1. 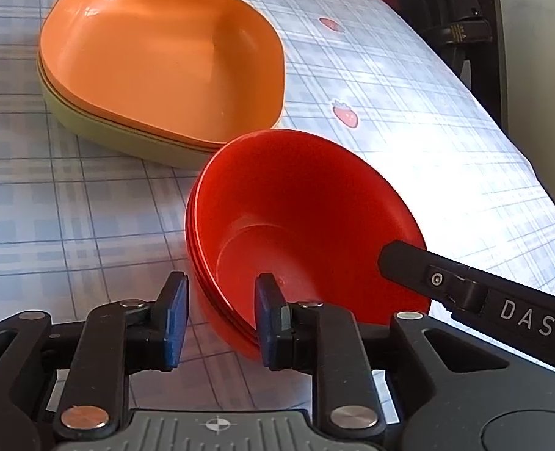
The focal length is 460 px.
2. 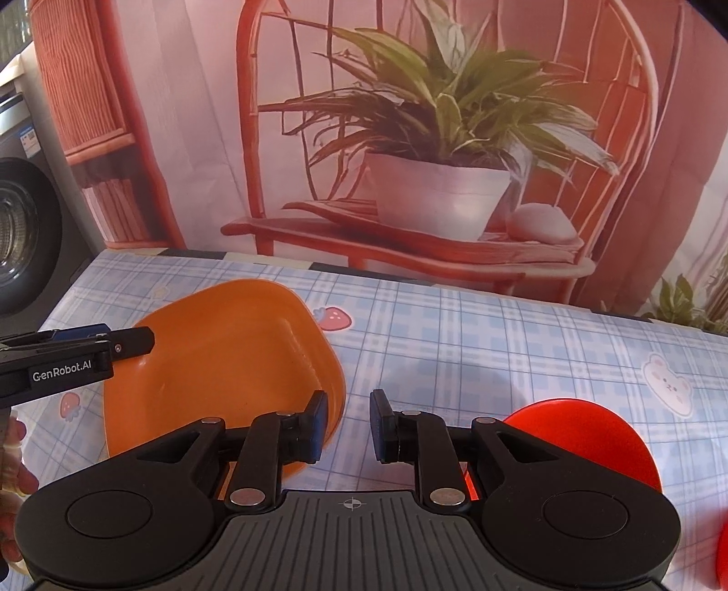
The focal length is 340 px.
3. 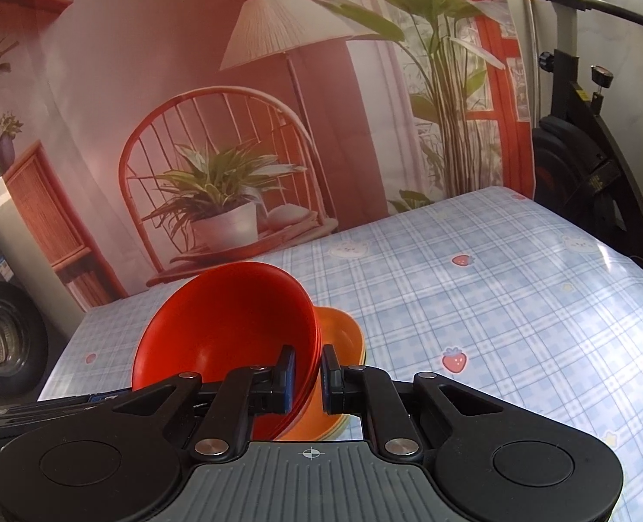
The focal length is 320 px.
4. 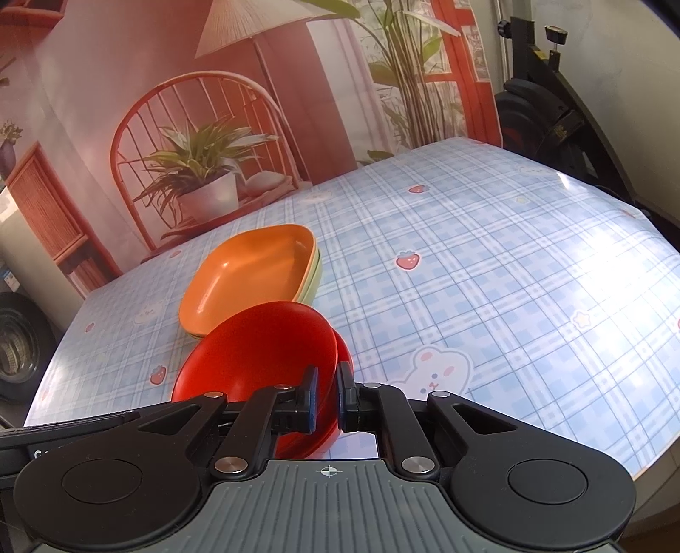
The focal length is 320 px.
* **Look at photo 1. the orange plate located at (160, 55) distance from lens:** 275 mm
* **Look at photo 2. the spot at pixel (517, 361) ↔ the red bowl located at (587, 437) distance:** 84 mm
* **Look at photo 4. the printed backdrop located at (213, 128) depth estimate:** 560 mm
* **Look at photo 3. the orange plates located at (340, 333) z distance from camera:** 317 mm
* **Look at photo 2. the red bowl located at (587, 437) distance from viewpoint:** 139 mm
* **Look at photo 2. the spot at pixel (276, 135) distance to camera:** 296 mm
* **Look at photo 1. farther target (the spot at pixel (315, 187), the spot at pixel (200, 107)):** the spot at pixel (200, 107)
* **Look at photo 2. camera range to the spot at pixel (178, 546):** 40 mm
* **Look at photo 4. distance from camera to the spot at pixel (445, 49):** 503 mm
